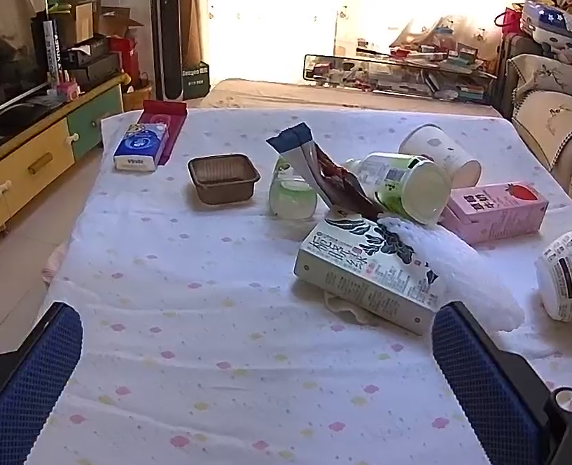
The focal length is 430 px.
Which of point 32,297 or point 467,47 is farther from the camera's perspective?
point 467,47

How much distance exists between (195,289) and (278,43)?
9.413 feet

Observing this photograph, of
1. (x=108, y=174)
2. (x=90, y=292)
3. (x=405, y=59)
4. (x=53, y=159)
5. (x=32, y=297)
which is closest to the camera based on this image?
(x=90, y=292)

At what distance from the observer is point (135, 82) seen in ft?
7.79

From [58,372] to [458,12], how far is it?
10.435ft

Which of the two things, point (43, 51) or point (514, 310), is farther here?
point (43, 51)

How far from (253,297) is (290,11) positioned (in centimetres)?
286.0

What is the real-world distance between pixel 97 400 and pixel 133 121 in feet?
1.50

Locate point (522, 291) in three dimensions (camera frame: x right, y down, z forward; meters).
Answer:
(0.223, 0.060, 0.361)

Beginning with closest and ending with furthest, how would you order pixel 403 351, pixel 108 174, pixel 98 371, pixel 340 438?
pixel 340 438 < pixel 98 371 < pixel 403 351 < pixel 108 174

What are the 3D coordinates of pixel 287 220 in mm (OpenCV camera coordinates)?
(1, -12, 441)

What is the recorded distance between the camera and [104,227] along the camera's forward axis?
0.41m

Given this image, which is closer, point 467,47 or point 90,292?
point 90,292

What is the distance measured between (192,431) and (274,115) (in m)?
0.48

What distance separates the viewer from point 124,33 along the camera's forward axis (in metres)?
2.20

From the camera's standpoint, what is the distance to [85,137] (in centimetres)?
189.9

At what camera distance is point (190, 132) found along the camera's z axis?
0.59 meters

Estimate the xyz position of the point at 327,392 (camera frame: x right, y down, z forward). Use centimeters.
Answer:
(2.9, 10.9, 28.0)

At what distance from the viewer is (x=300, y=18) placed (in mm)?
2749

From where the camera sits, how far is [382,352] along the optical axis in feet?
1.01

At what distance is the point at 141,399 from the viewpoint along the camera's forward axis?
26.4 cm

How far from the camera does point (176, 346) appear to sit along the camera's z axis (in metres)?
0.30

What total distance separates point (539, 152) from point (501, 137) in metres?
1.47
